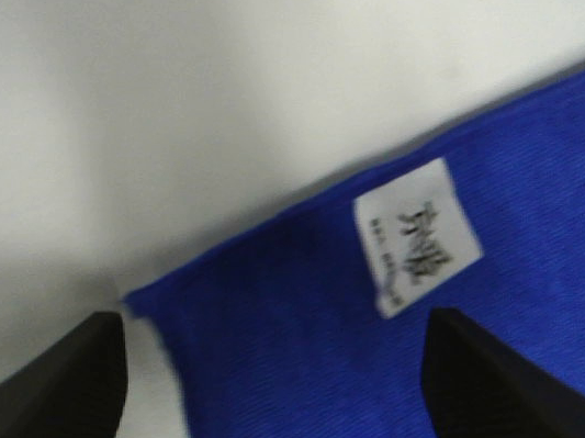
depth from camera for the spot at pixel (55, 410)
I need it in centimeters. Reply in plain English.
The camera is separated from the spot at pixel (55, 410) by 8.4 cm.
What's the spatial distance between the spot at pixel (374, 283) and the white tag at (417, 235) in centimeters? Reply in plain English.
A straight line from the spot at pixel (374, 283) to the white tag at (417, 235) would be 1.7 cm long.
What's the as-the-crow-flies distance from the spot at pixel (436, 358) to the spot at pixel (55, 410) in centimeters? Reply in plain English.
The distance from the spot at pixel (436, 358) to the spot at pixel (55, 410) is 7.3 cm.
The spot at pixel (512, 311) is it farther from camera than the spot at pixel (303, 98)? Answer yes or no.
Yes
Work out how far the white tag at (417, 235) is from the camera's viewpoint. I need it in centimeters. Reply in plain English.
The z-distance from the camera to the white tag at (417, 235) is 14.2 cm.
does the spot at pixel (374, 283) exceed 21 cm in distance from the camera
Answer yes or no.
No
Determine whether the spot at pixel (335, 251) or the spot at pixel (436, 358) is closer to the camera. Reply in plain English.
In the depth comparison of the spot at pixel (335, 251) and the spot at pixel (436, 358), the closer one is the spot at pixel (436, 358).
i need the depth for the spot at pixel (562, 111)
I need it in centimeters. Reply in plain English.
The distance from the camera to the spot at pixel (562, 111) is 15.0 cm.
